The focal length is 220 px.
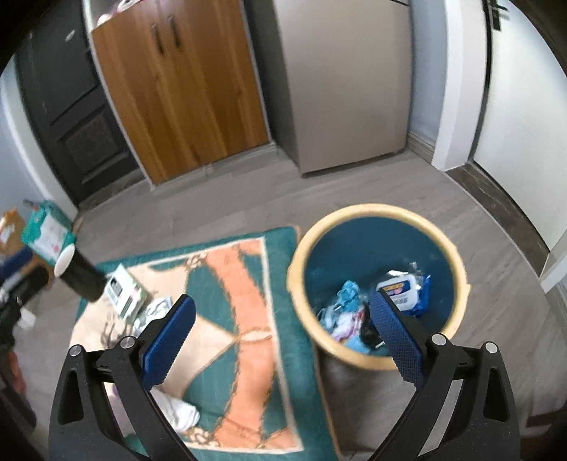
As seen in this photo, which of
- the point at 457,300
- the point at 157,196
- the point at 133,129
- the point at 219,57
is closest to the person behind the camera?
the point at 457,300

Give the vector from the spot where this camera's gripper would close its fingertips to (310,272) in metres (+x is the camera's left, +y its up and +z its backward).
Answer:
(-0.039, -0.021, -0.201)

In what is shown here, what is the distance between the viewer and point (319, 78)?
56.7 centimetres

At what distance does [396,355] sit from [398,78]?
95.4 centimetres

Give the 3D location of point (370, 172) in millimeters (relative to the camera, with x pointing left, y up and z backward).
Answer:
(-360, 256, -833)

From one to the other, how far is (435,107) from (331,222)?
0.854m

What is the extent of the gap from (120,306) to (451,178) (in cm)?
121.4

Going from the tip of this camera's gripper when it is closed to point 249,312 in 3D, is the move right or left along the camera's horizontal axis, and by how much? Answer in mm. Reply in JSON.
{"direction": "left", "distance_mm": 49}

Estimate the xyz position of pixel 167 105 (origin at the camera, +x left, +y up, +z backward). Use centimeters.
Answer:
(45.8, 50.5, -65.5)

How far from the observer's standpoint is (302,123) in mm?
676

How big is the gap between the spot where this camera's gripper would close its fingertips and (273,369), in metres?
0.161

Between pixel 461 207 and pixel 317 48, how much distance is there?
77.1 centimetres

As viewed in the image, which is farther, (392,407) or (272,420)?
(392,407)

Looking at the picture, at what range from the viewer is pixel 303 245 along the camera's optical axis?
30.9cm

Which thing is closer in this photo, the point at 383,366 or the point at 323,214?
the point at 383,366

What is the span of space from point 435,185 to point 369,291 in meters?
0.610

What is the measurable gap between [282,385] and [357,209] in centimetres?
28.3

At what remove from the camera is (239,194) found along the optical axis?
33.49 inches

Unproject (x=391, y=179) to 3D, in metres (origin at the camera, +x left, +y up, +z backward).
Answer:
(-0.437, 0.223, -0.791)

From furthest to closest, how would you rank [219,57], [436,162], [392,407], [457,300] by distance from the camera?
[436,162]
[219,57]
[392,407]
[457,300]

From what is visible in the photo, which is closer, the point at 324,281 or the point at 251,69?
the point at 324,281

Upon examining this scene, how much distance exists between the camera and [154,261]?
0.370 meters

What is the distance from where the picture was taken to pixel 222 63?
61.5 cm

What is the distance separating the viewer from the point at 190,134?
78.3cm

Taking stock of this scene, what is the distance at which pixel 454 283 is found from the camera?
23.7 centimetres

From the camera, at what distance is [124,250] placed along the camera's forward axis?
761 millimetres

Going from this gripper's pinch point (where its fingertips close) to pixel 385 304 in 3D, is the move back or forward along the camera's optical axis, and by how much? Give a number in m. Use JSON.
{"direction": "back", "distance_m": 0.036}
